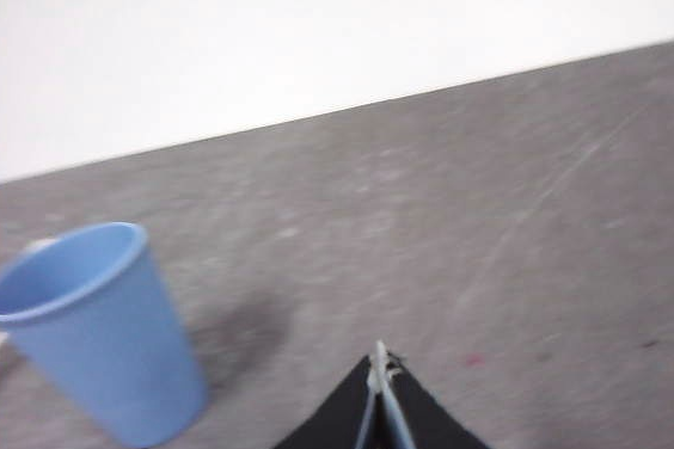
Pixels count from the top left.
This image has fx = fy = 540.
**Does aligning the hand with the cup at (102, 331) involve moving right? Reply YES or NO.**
NO

